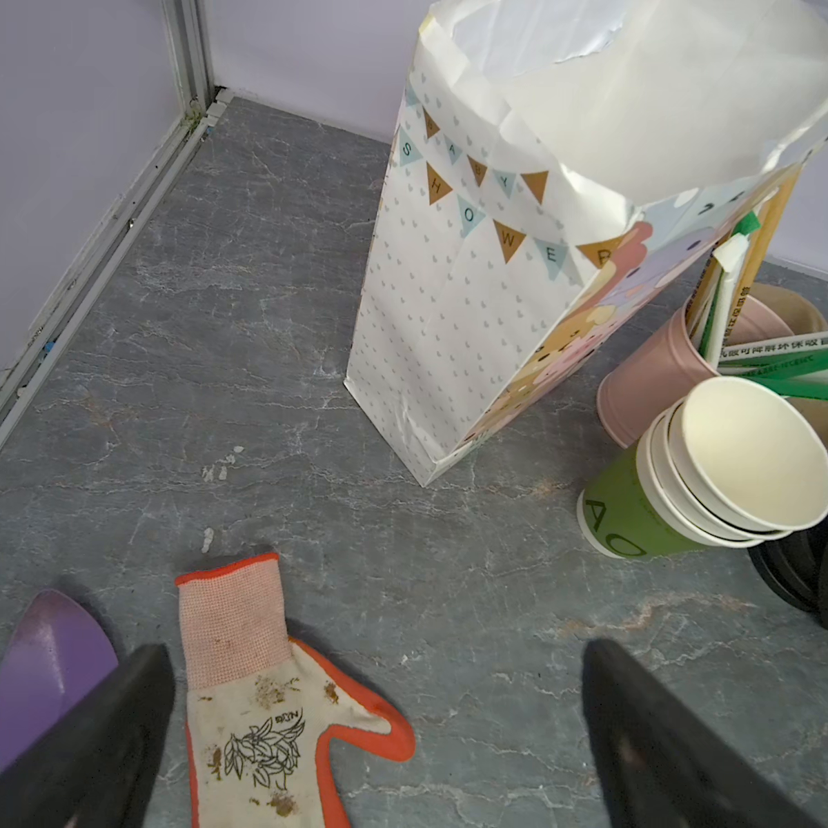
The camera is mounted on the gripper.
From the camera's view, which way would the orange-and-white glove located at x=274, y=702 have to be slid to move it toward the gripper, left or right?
right

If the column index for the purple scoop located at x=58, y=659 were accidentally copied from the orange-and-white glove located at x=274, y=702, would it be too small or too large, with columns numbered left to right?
too large

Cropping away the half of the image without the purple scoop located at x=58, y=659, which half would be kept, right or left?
left

